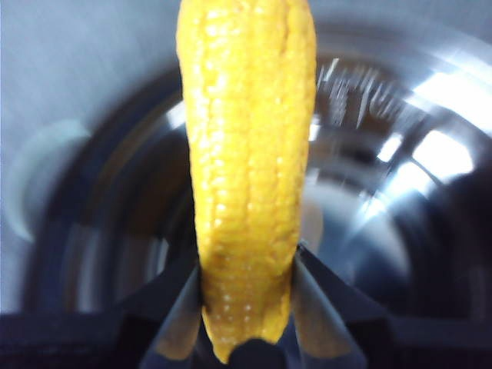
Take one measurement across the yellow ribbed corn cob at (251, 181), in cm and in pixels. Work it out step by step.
True size ≈ 3.2 cm
Edge pixels: (191, 181), (303, 181)
Apparent size = 303 - 191 = 112 px
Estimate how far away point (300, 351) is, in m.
0.067
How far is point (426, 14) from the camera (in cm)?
29.1
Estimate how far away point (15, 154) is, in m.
0.332
